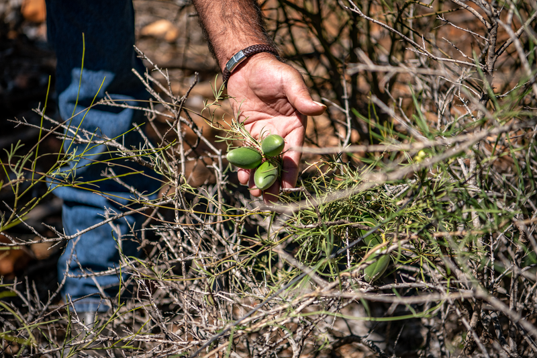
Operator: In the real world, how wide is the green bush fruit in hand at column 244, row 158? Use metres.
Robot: about 0.023 m
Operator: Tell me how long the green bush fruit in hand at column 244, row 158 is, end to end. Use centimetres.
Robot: about 3.6 cm
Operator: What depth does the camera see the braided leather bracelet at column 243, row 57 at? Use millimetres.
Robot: about 524 mm
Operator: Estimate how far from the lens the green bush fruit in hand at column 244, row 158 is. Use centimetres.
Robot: about 42.9 cm
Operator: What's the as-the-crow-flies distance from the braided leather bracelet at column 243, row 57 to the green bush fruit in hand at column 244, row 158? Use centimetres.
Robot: about 16.0 cm
